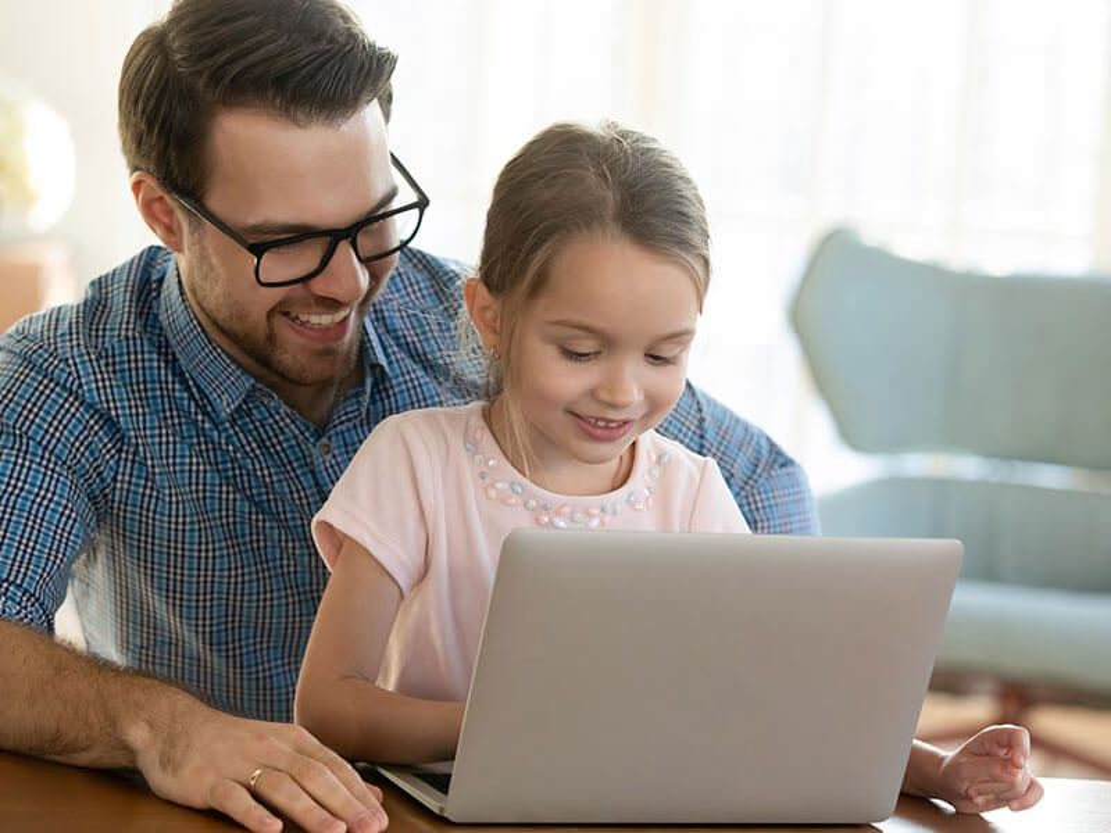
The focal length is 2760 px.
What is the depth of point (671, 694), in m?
1.794
